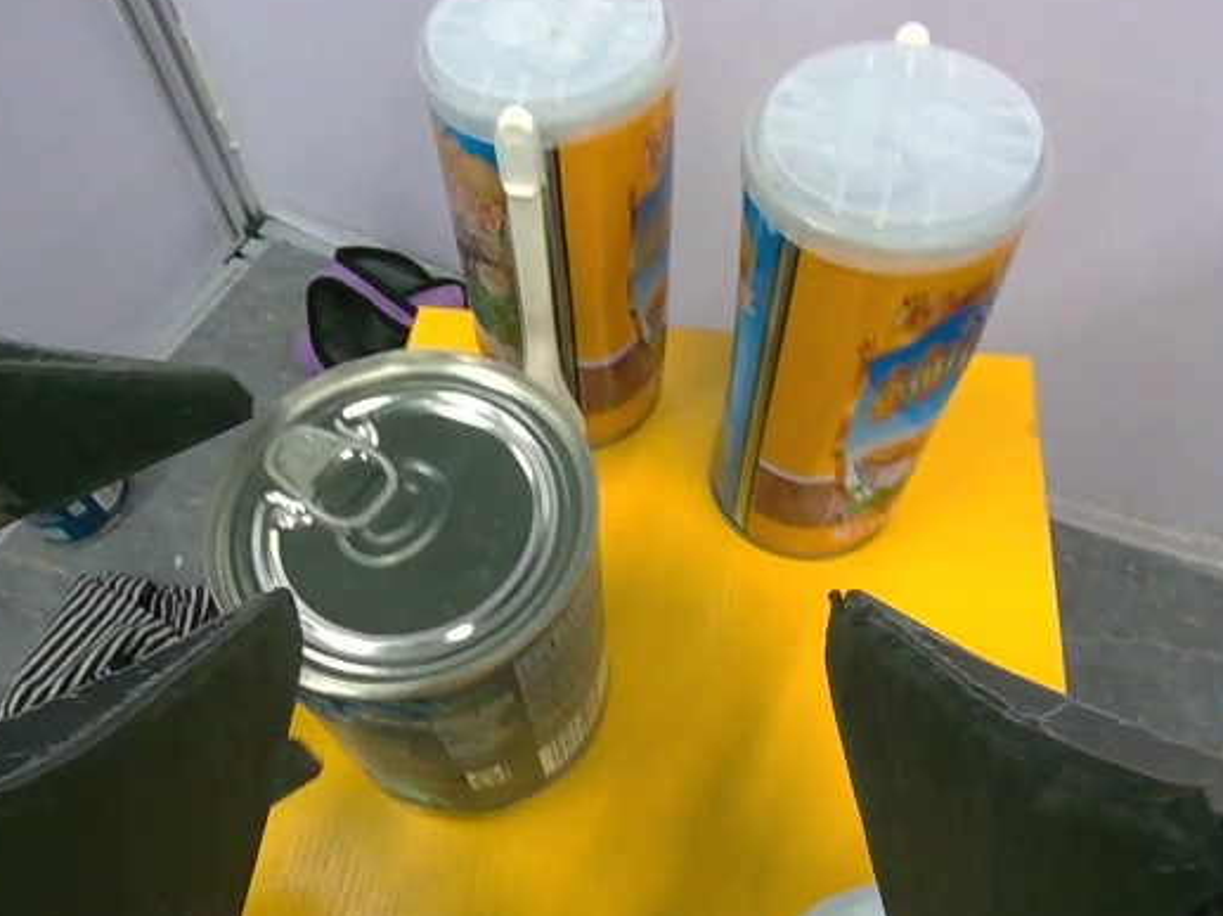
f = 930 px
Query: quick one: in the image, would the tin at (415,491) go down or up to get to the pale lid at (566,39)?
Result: Up.
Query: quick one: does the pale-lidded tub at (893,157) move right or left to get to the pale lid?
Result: Left.
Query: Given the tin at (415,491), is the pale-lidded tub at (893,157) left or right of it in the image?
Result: Right.
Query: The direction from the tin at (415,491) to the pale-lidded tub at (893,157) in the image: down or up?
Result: Up.
